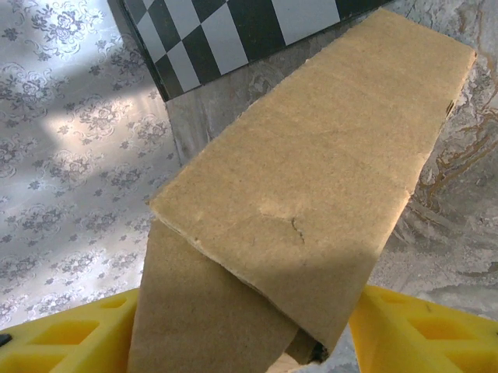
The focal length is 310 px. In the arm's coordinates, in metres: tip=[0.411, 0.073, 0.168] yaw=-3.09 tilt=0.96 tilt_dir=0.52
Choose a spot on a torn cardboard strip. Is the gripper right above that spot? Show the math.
Torn cardboard strip: at (292, 201)
Where the gripper would land: (478, 119)
Offset right in the image ≈ -0.001 m
Offset up in the image ≈ 0.036 m (as if seen from straight overhead; perspective puts the point's pixel below the landing spot)
Image right, in the arm's axes = (cos(yaw), sin(yaw)) = (cos(-3.09), sin(-3.09)) = (-0.999, -0.052)
Image up, in the arm's axes = (-sin(yaw), cos(yaw)) = (0.052, -0.999)
Move = offset right * image right + offset up * image up = -0.001 * (-0.999, -0.052) + 0.036 * (0.052, -0.999) = (0.003, -0.036) m
Target = tip + move = (0.411, 0.073) + (0.003, -0.036) = (0.414, 0.037) m
Distance to move = sqrt(0.003^2 + (-0.036)^2) = 0.036 m
Lined up (within 0.02 m)? 0.036 >= 0.02, so no
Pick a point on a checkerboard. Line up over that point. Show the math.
Checkerboard: at (198, 40)
Where the gripper would land: (478, 119)
Offset right in the image ≈ -0.195 m
Offset up in the image ≈ -0.005 m (as if seen from straight overhead; perspective puts the point's pixel above the landing spot)
Image right, in the arm's axes = (cos(yaw), sin(yaw)) = (cos(-3.09), sin(-3.09)) = (-0.999, -0.052)
Image up, in the arm's axes = (-sin(yaw), cos(yaw)) = (0.052, -0.999)
Move = offset right * image right + offset up * image up = -0.195 * (-0.999, -0.052) + (-0.005) * (0.052, -0.999) = (0.195, 0.015) m
Target = tip + move = (0.411, 0.073) + (0.195, 0.015) = (0.606, 0.088) m
Distance to move = sqrt(0.195^2 + 0.015^2) = 0.196 m
Lined up before moving (within 0.02 m)? 0.196 >= 0.02, so no
